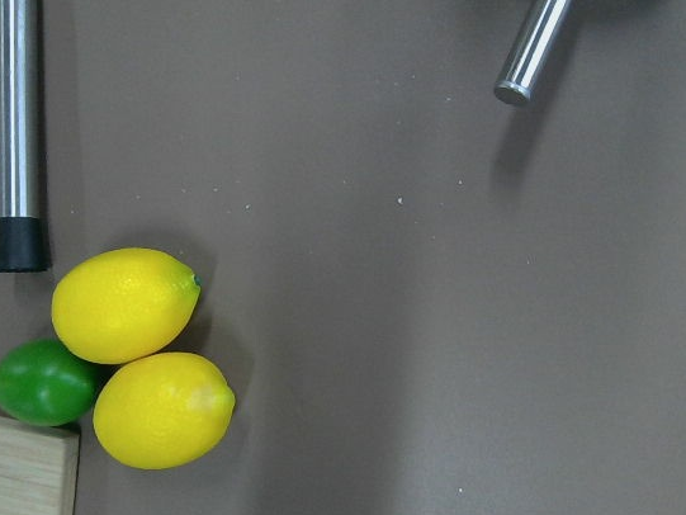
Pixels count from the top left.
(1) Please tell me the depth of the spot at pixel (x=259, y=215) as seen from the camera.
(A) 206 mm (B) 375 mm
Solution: (B)
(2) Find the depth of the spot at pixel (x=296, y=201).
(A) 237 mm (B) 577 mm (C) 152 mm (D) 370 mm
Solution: (D)
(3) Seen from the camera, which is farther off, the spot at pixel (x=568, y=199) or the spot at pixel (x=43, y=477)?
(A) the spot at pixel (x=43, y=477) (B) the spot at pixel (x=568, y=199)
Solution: (A)
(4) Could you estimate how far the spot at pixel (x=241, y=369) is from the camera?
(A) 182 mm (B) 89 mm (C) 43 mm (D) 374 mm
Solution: (D)
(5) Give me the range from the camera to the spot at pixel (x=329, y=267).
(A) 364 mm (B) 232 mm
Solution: (A)
